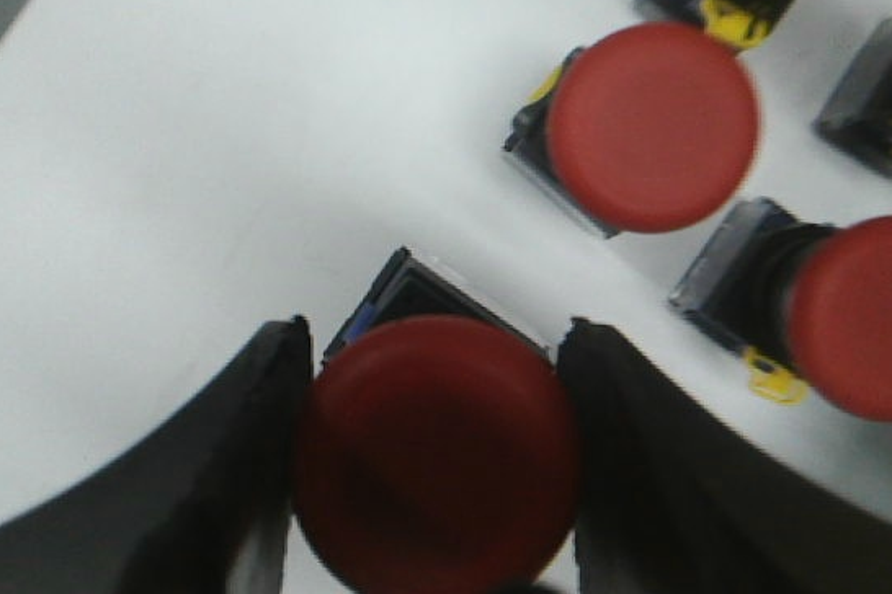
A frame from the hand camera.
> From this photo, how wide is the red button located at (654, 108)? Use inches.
1.5 inches
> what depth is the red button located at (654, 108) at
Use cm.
14.4 centimetres
